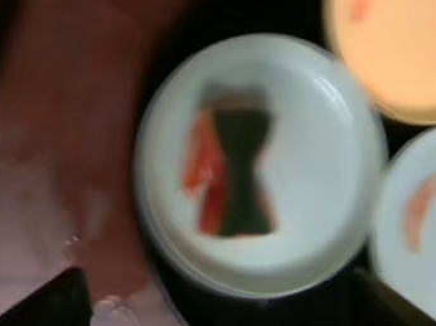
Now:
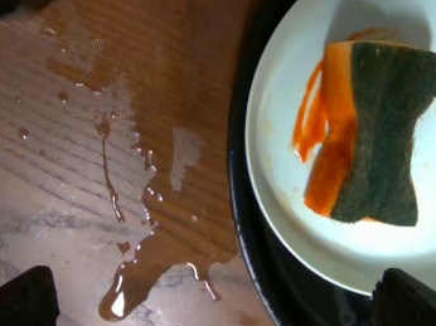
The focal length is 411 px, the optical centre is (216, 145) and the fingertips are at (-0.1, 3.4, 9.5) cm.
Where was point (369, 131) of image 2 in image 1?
[234, 170]
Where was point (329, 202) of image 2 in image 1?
[215, 224]
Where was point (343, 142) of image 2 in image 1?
[218, 180]
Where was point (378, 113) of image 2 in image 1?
[237, 157]
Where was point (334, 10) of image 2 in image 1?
[199, 90]
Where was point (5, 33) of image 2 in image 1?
out of view
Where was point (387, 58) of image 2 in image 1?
[234, 118]
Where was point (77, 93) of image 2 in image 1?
[2, 171]
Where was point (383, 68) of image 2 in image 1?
[233, 125]
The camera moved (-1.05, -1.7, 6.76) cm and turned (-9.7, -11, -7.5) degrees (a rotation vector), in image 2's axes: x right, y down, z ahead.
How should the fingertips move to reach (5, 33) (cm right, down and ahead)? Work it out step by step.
Match in image 1: out of view, so can't triangulate
Depth by eye: about 20.4 cm
Right of the camera: about -10.6 cm
Down from the camera: about -5.7 cm
Offset = (right, down, depth) - fingertips = (-10.6, -5.7, 20.4) - (-0.1, 3.4, 9.5) = (-10.5, -9.1, 10.9) cm
Would closing now pinch that exact spot? no
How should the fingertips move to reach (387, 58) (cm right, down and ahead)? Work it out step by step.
Match in image 1: (234, 118)
Lens distortion: small
With the camera's turn undone = (234, 118) rotated by (9.7, 11, 7.5) degrees = (325, 53)
Parallax in x = 325 - 387 = -62 px
Pixels from centre = 325 - 216 = 109 px
Depth = (focal length * move right - pixels from centre * move ahead) / parallax = (411 * (-1.05) - 109 * 6.76) / (-62) = (-431.55 - 736.84) / (-62) = -1168.39 / (-62) = 18.8 cm
Right of the camera = (x - centre x) * depth / focal length = (387 - 216) * 18.8 / 411 = 7.8 cm
Down from the camera = (y - centre y) * depth / focal length = (58 - 145) * 18.8 / 411 = -4.0 cm
Offset = (right, down, depth) - fingertips = (7.8, -4.0, 18.8) - (-0.1, 3.4, 9.5) = (7.9, -7.4, 9.3) cm
Would closing now pinch that exact spot? no
